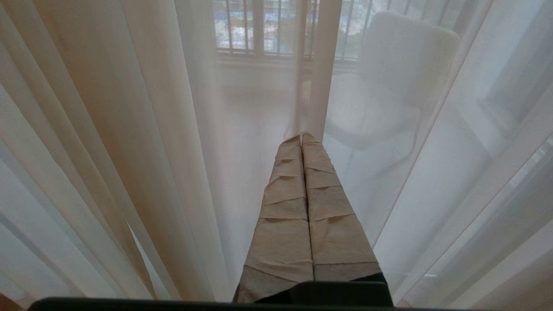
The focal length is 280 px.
In this image, the depth of the pale chair at (388, 81) is roughly 349 mm.
In this image, the depth of the point at (391, 123) is roughly 390 mm.
In this image, the depth of the point at (84, 194) is roughly 435 mm.
In this image, the depth of the point at (79, 98) is roughly 347 mm.
In this image, the depth of the point at (410, 151) is roughly 422 mm.
In this image, the depth of the point at (314, 14) is roughly 328 mm.
Relative to the camera, the point at (378, 166) sits at a depth of 446 mm.
Relative to the camera, the point at (451, 207) sits at a depth of 487 mm.
